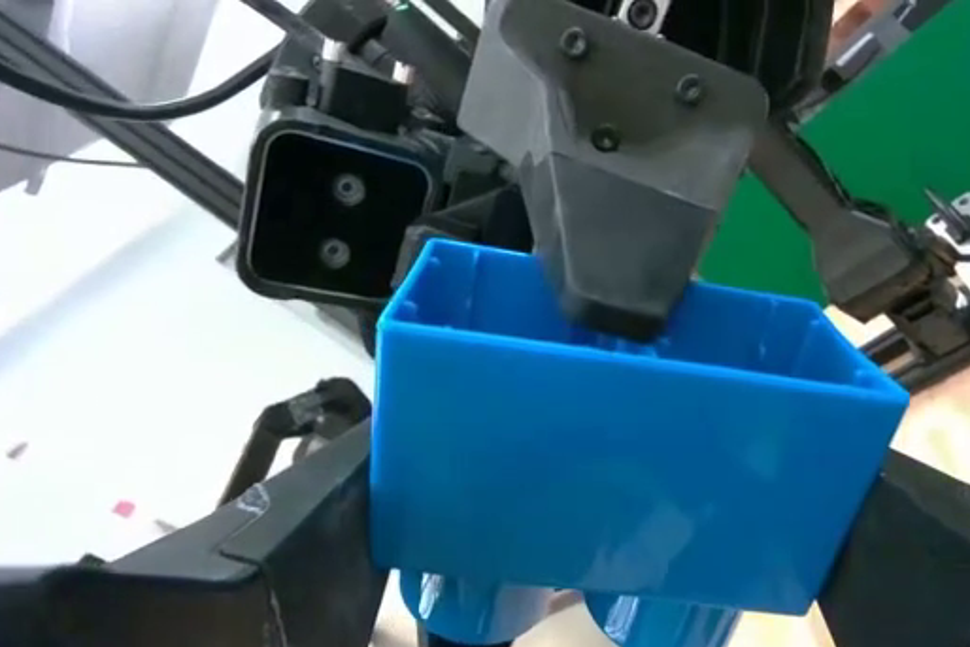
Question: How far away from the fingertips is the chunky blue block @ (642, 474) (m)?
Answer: roughly 0.031 m

